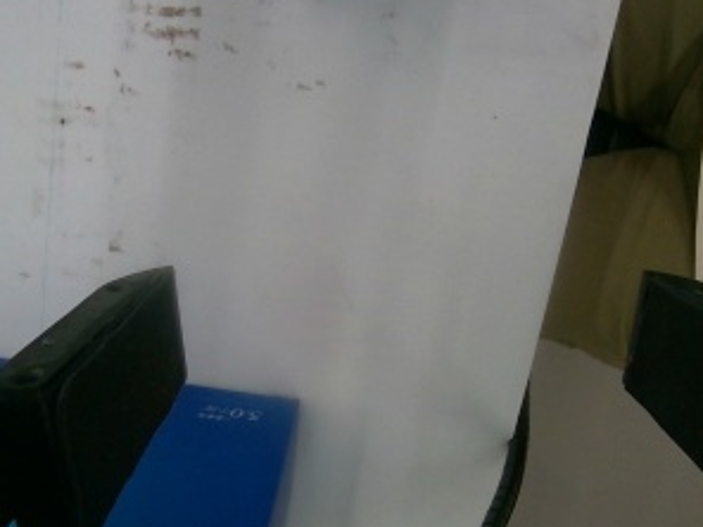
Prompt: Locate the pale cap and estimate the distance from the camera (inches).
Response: Not visible.

